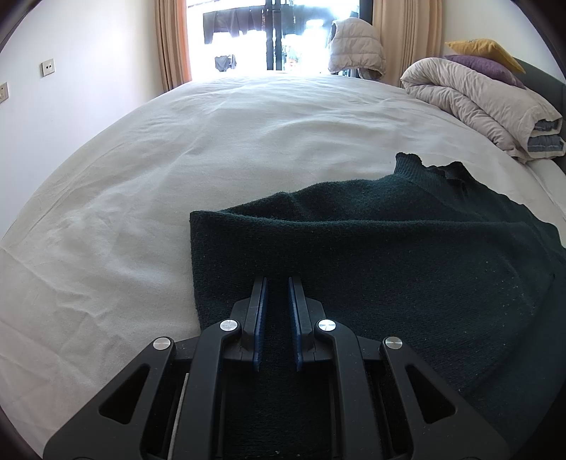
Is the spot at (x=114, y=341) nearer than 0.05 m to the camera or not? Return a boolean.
false

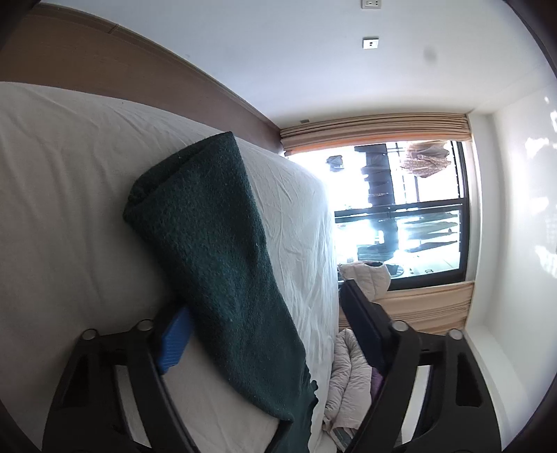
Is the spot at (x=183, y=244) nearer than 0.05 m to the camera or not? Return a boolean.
false

